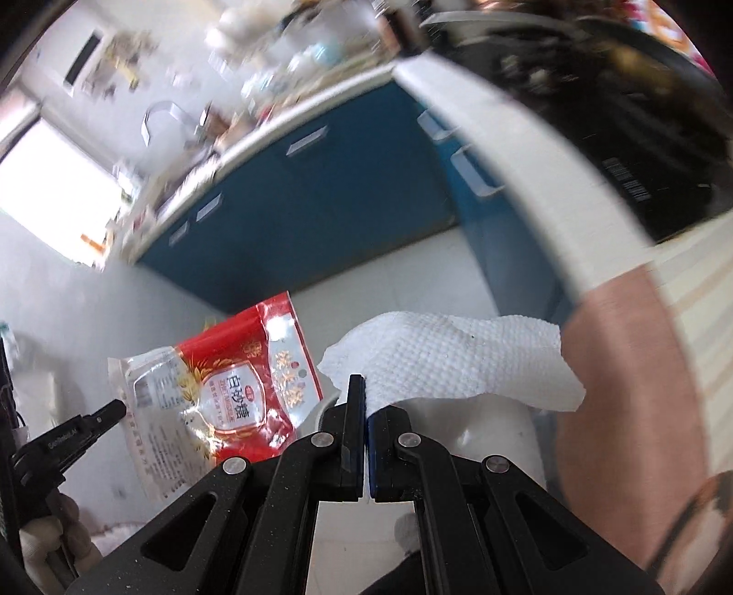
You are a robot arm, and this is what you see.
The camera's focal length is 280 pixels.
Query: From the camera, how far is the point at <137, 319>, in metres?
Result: 0.878 metres
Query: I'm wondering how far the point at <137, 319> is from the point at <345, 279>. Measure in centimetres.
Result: 95.6 centimetres
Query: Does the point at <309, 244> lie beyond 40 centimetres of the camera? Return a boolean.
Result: true
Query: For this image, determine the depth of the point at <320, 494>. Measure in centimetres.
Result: 6.7 centimetres
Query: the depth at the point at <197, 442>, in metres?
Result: 0.213 metres
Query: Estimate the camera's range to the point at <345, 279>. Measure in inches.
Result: 51.8 inches
